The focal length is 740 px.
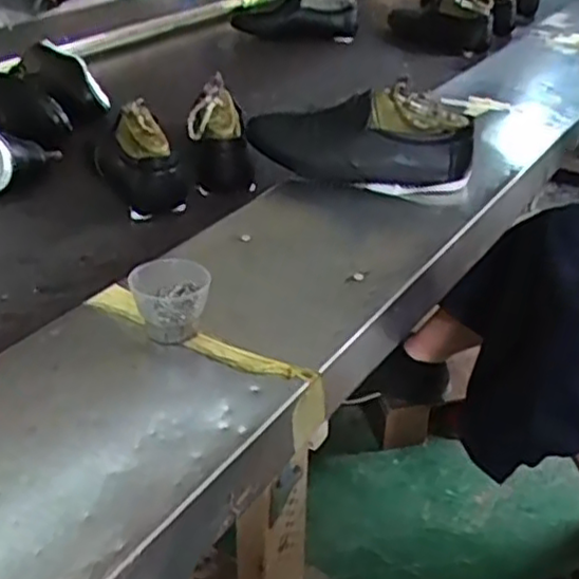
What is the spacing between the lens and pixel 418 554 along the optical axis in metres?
1.23

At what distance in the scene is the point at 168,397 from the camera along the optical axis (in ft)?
1.79

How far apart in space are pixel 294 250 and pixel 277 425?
0.29m

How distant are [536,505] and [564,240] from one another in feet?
1.93

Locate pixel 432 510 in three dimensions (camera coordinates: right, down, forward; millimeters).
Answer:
(258, 399, 1328)

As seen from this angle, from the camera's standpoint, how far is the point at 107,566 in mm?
420

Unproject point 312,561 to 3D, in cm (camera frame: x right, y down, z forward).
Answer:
(3.8, 45.8, 123.6)

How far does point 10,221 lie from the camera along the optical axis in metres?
0.86

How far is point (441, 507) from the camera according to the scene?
4.378 ft

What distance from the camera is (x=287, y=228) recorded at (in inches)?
31.24

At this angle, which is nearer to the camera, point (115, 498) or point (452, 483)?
point (115, 498)

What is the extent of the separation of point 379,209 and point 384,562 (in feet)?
2.14

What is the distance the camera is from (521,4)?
5.601 ft

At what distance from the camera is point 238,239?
29.31 inches

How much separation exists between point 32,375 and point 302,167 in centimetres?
43.8

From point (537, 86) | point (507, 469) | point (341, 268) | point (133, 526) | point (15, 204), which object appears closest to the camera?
point (133, 526)

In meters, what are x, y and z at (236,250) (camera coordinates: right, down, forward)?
(-0.054, -0.039, 0.737)

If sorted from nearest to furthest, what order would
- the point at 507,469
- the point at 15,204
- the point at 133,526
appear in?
1. the point at 133,526
2. the point at 15,204
3. the point at 507,469

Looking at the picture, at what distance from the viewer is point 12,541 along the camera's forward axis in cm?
43.7

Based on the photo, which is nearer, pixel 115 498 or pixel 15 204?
pixel 115 498

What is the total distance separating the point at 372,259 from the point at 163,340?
22.5 cm

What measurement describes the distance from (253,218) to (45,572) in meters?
0.43

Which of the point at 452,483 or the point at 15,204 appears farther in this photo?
the point at 452,483
